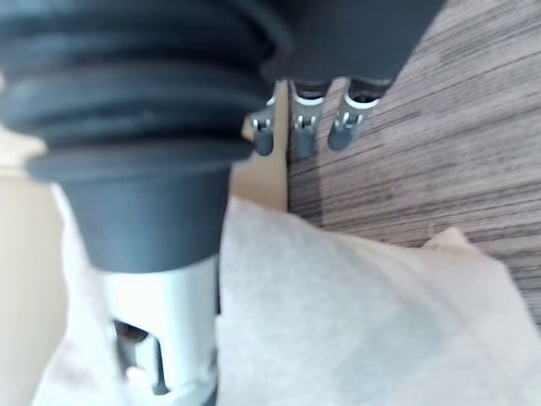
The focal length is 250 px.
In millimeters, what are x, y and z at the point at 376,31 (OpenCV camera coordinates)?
(30, -48, 67)

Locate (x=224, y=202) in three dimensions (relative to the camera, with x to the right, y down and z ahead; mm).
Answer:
(-11, -3, 70)

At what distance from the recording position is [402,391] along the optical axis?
0.399ft

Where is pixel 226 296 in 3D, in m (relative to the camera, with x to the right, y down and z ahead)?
(-0.018, 0.041, 0.124)

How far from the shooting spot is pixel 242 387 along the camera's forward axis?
120 mm

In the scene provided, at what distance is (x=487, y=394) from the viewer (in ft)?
0.40

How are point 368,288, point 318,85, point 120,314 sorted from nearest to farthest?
1. point 120,314
2. point 318,85
3. point 368,288

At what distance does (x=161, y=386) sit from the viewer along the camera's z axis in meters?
0.07

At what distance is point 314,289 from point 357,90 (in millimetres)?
96

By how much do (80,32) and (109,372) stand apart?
14.1cm

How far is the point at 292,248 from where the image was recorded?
0.431ft

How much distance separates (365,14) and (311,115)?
0.08 m

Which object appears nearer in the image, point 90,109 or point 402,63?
point 90,109

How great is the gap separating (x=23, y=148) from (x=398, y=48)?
11.42 inches

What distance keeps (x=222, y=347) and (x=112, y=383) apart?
2.26 inches

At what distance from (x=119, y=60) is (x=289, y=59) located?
0.142 feet

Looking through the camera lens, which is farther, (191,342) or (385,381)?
(385,381)

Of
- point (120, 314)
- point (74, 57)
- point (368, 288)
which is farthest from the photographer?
point (368, 288)

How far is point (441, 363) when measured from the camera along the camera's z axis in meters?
0.12

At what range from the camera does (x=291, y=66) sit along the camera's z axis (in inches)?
2.88

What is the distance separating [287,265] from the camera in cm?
12.7

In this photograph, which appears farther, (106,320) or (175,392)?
(106,320)

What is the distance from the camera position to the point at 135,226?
0.06 m
